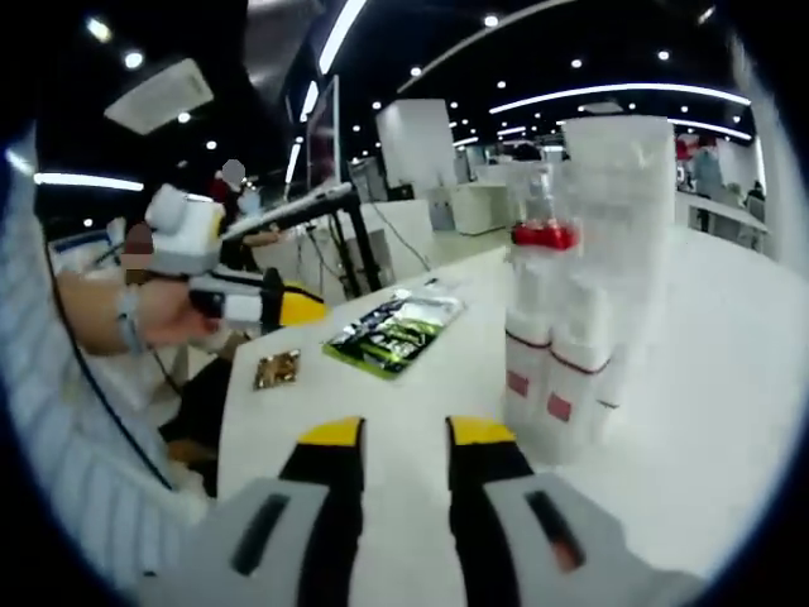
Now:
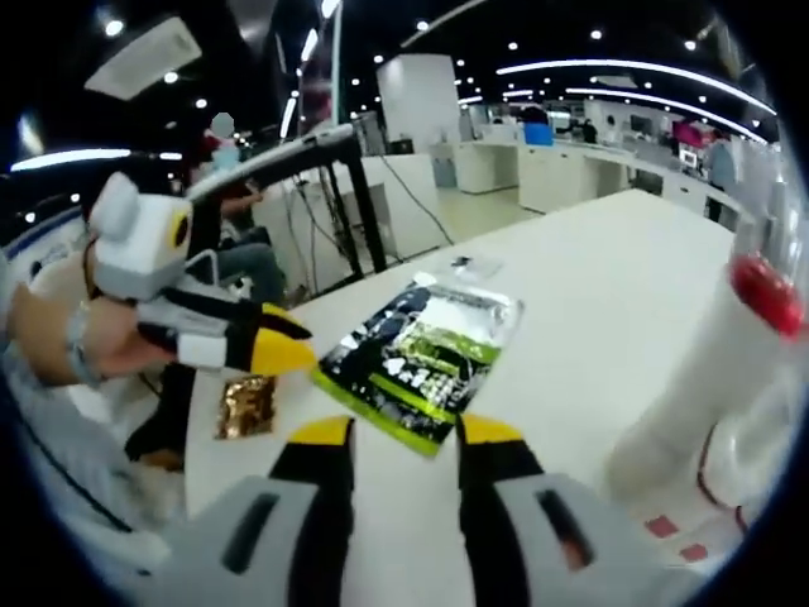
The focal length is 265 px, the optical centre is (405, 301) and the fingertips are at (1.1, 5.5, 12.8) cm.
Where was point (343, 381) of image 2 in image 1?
[343, 349]
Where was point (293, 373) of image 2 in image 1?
[310, 345]
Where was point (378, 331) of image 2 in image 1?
[368, 323]
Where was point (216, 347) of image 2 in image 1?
[254, 304]
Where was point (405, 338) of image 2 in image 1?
[384, 325]
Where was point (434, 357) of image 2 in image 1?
[402, 333]
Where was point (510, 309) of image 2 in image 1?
[455, 305]
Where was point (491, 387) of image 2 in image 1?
[435, 346]
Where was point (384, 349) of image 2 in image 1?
[371, 331]
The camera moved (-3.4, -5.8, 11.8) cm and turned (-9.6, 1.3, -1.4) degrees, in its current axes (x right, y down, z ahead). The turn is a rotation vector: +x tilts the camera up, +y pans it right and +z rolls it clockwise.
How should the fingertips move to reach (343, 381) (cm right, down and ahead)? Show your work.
Same point in image 1: (343, 349)
Lens distortion: small
With the camera's turn undone = (343, 349) rotated by (9.6, -1.3, 1.4) degrees = (337, 303)
Disparity in y = 303 - 381 = -78 px
Pixels from centre = 303 - 301 = 2 px
Depth = (focal length * move down - pixels from centre * move ahead) / disparity = (265 * (-5.8) - 2 * 11.8) / (-78) = (-1537 - 23.6) / (-78) = -1560.6 / (-78) = 20.0 cm
Right of the camera ~ -4.9 cm
Down from the camera ~ 6.4 cm
From the fingertips = (right, down, depth) - fingertips = (-4.9, 6.4, 20.0) - (1.1, 5.5, 12.8) = (-6.0, 0.9, 7.2) cm
Would the fingertips close on that exact spot? no
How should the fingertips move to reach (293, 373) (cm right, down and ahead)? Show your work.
Same point in image 1: (310, 345)
Lens distortion: small
With the camera's turn undone = (310, 345) rotated by (9.6, -1.3, 1.4) degrees = (304, 298)
Disparity in y = 298 - 373 = -75 px
Pixels from centre = 298 - 301 = -3 px
Depth = (focal length * move down - pixels from centre * move ahead) / disparity = (265 * (-5.8) - (-3) * 11.8) / (-75) = (-1537 - (-35.4)) / (-75) = -1501.6 / (-75) = 20.0 cm
Right of the camera ~ -9.2 cm
Down from the camera ~ 6.0 cm
From the fingertips = (right, down, depth) - fingertips = (-9.2, 6.0, 20.0) - (1.1, 5.5, 12.8) = (-10.3, 0.5, 7.2) cm
Would the fingertips close on that exact spot? no
